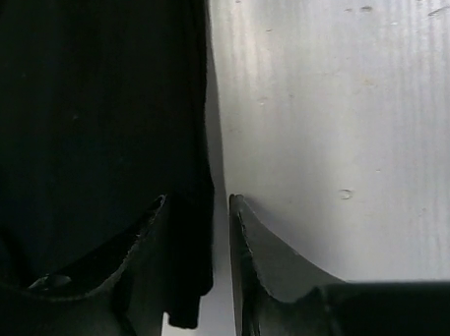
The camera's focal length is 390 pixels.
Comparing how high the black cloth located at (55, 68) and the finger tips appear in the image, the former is higher.
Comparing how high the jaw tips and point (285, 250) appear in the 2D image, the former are higher.
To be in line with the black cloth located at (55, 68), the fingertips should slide 0.063 m to the left.
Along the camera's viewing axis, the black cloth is 0.161 m out.
